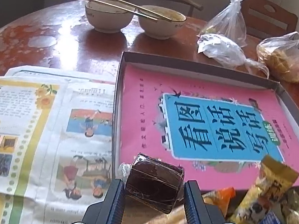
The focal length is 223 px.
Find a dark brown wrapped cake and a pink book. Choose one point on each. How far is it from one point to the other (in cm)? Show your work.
Dark brown wrapped cake: pixel (155, 183), depth ≈ 12.3 cm
Pink book: pixel (207, 112), depth ≈ 30.8 cm
Difference in the image plane ≈ 9.0 cm
Depth difference = 30.8 - 12.3 = 18.5 cm
Distance = √(difference in the image plane² + depth difference²) = √(9.0² + 18.5²) = 20.6 cm
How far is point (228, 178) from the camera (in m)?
0.236
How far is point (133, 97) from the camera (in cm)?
29.1
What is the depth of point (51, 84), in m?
0.292
